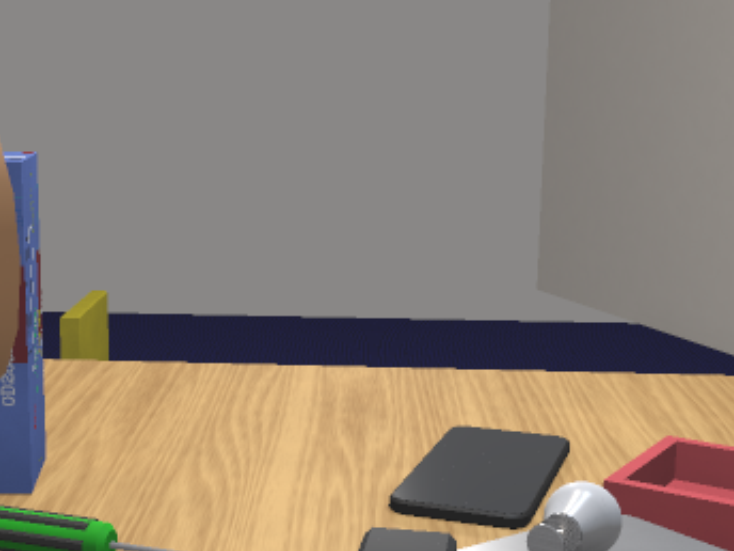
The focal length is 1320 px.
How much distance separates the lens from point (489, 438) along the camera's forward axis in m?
0.812

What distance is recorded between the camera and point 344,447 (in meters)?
0.814

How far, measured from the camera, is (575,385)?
0.983m

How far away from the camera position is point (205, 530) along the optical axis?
2.180 ft

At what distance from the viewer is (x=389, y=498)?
2.310 feet
